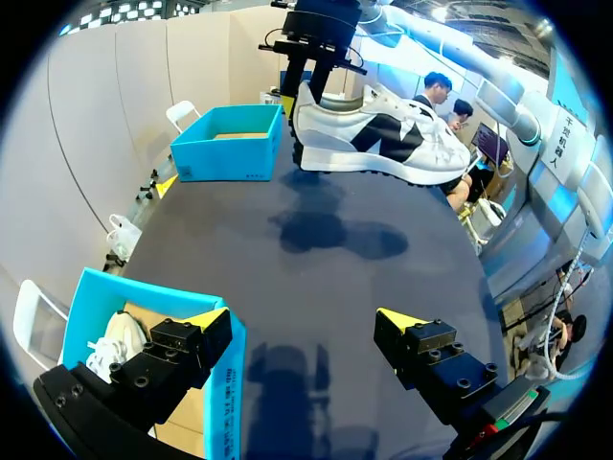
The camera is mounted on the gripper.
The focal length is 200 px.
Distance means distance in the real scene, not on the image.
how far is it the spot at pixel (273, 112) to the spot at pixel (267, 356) My estimate is 830 mm.
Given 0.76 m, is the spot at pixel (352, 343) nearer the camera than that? Yes
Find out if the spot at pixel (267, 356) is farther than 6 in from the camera Yes
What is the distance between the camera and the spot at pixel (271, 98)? About 1555 mm.
